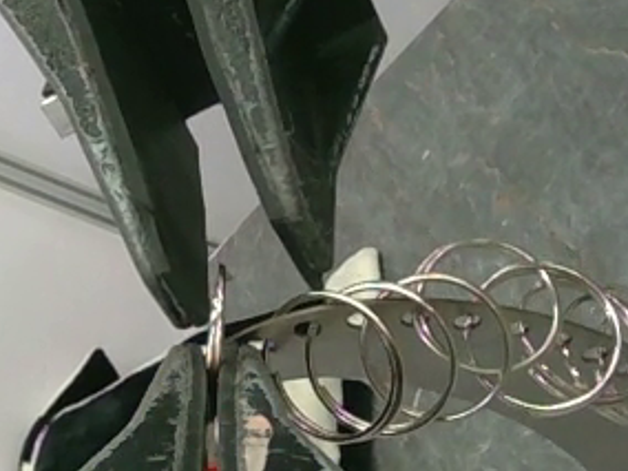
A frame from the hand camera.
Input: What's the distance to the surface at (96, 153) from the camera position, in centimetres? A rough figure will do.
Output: The surface at (96, 153) sits about 15 centimetres away.
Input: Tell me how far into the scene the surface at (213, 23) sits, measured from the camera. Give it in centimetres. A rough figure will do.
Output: Close to 15 centimetres.
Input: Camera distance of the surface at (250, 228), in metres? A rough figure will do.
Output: About 1.11 metres.
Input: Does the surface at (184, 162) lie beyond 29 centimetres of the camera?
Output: No.
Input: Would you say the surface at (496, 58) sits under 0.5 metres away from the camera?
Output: No.
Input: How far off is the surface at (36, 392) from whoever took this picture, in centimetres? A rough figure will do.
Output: Roughly 96 centimetres from the viewpoint.
